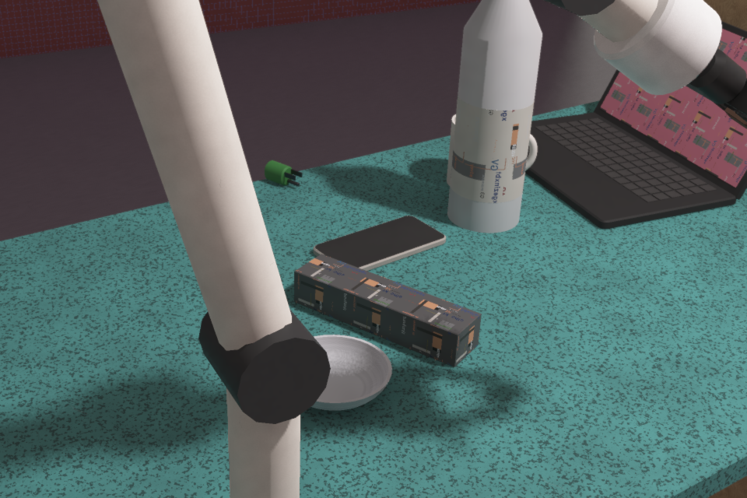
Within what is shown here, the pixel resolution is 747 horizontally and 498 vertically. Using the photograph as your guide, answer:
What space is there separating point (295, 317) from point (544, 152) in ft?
2.700

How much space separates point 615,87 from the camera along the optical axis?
1.522 meters

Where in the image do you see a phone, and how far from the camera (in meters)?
(382,243), 1.159 meters

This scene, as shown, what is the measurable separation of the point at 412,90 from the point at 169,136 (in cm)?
326.4

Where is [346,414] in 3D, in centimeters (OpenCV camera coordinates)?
(-2.4, 14.6, 89.6)

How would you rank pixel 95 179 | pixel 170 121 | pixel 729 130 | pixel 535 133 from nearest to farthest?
1. pixel 170 121
2. pixel 729 130
3. pixel 535 133
4. pixel 95 179

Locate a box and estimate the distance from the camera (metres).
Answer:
(387,309), 0.984 metres

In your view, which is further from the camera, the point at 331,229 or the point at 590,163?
the point at 590,163

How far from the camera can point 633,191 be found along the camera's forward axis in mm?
1302

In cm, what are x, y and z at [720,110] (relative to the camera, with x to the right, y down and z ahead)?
(46.2, -18.4, 135.4)

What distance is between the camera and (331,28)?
438.6 cm

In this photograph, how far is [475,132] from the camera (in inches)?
45.54

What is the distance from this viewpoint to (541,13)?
4.737 m

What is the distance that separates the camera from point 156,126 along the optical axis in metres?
0.532

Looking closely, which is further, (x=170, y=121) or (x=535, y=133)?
(x=535, y=133)

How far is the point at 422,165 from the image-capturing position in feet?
4.513

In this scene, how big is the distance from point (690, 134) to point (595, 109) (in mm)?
195

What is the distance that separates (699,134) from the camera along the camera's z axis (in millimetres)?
1373

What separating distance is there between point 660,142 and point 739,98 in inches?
28.54
